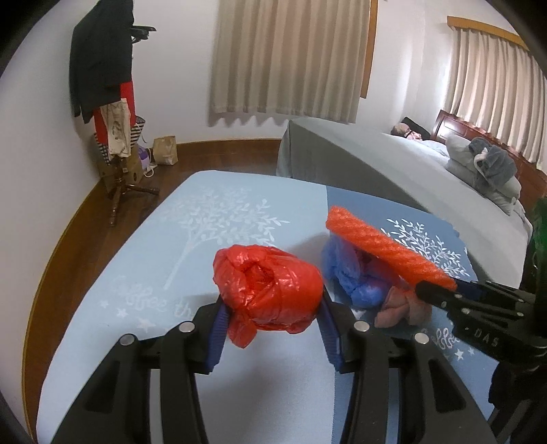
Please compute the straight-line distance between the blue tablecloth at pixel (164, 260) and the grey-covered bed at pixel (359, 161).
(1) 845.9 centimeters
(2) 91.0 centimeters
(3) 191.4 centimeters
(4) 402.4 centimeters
(2) 91.0 centimeters
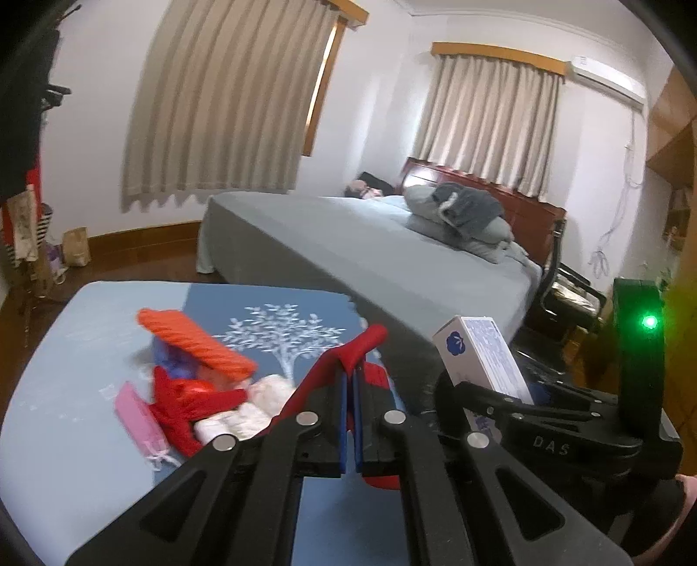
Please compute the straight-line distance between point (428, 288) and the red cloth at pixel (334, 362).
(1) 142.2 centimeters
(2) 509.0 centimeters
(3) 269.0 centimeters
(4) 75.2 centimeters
(4) 75.2 centimeters
